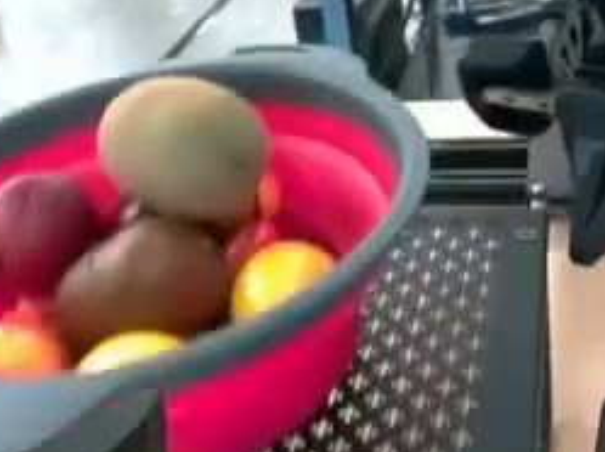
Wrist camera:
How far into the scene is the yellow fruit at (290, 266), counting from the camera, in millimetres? 285mm.
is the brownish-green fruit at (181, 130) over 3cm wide Yes.
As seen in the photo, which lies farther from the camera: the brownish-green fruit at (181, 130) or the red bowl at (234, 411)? The brownish-green fruit.
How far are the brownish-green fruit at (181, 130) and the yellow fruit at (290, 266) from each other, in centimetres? 6cm.
